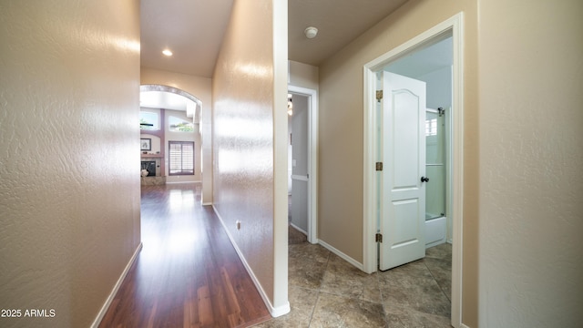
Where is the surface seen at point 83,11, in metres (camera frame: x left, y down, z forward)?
(1.26, -0.92, 1.17)

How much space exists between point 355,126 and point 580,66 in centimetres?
143

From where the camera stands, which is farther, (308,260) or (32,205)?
(308,260)

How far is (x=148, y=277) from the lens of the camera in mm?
1862

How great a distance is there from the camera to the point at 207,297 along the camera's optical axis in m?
1.61

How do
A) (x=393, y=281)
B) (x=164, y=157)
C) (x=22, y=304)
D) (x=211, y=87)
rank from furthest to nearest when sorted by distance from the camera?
(x=164, y=157) → (x=211, y=87) → (x=393, y=281) → (x=22, y=304)

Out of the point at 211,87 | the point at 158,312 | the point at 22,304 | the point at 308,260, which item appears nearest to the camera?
the point at 22,304

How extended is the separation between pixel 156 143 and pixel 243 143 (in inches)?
368

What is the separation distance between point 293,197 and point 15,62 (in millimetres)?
3073

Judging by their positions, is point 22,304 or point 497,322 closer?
point 22,304

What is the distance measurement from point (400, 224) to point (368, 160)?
2.67ft

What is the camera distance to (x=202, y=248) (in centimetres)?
251

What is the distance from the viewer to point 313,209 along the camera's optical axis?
2.81 meters

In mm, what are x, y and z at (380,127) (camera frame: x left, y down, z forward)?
(-948, -394, 2072)

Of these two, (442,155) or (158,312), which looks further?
(442,155)

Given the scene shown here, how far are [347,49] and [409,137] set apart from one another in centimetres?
126

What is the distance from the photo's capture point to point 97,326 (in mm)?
1282

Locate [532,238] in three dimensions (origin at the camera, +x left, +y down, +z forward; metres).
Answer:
(-1.34, 0.41, 1.08)

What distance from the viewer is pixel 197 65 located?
3.92 m

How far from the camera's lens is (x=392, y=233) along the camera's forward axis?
6.86ft

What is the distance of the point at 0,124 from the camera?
2.32 ft

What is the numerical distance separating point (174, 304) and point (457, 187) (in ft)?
7.48

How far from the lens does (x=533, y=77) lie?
1075 millimetres
